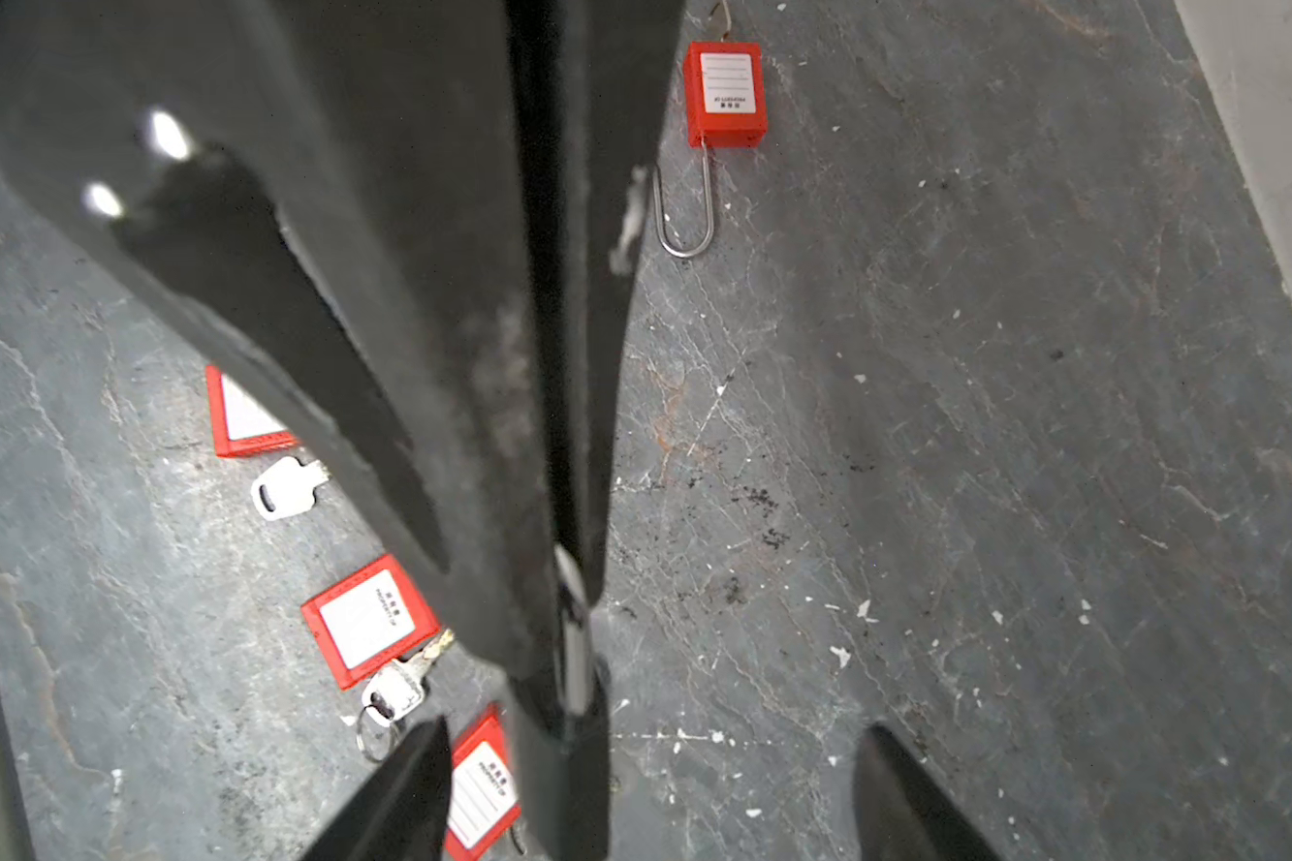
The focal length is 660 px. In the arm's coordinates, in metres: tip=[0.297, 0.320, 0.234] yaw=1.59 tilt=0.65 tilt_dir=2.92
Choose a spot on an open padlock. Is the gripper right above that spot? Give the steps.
Open padlock: pixel (724, 92)
Going straight down, the gripper lands at: (560, 576)
Error right in the picture ≈ 0.078 m
Error up in the picture ≈ 0.228 m
Picture right, in the arm's axes = (cos(yaw), sin(yaw)) = (cos(1.59), sin(1.59)) = (-0.019, 1.000)
Picture up, in the arm's axes = (-sin(yaw), cos(yaw)) = (-1.000, -0.019)
Move = error right × picture right + error up × picture up = 0.078 × (-0.019, 1.000) + 0.228 × (-1.000, -0.019) = (-0.229, 0.074) m
New position = tip + move = (0.297, 0.320) + (-0.229, 0.074) = (0.068, 0.394) m
Length of the move = √((-0.229)² + 0.074²) = 0.241 m
Lined up (within 0.02 m)? 0.241 ≥ 0.02, so no
